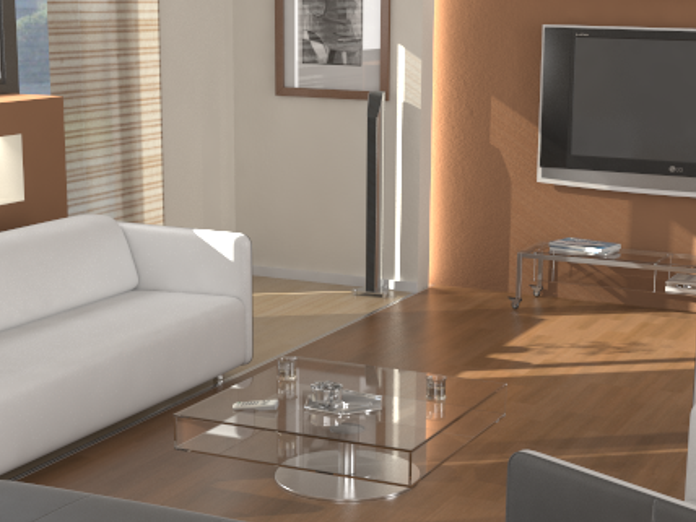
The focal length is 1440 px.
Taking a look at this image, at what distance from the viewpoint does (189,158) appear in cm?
842

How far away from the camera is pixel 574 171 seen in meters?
8.13

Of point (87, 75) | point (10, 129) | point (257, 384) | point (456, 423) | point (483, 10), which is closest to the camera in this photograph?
point (456, 423)

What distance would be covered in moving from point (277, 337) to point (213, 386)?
96 centimetres

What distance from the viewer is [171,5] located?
8127mm

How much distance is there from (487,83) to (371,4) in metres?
0.80

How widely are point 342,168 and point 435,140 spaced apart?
0.57m

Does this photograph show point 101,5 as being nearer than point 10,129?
No

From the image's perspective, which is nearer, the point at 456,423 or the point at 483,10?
the point at 456,423

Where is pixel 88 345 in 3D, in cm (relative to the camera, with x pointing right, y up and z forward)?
(-100, -33, 561)

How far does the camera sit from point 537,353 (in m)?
7.06

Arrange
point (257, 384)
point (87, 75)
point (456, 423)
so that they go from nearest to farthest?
point (456, 423), point (257, 384), point (87, 75)

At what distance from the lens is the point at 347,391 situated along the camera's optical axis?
5271 millimetres

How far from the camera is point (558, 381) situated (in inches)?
258

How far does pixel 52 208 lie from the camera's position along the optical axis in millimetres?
7153

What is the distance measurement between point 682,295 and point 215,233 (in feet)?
8.58

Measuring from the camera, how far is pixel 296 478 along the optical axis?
5.21m

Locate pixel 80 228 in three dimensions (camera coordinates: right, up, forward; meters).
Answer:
(-1.18, 0.14, 6.49)

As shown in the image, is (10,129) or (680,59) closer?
(10,129)

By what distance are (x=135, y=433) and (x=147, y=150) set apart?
8.48 ft

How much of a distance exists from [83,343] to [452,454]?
1.58 m

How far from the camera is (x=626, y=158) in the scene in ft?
26.1

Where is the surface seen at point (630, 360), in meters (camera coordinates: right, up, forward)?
(1.37, -0.48, 6.95)
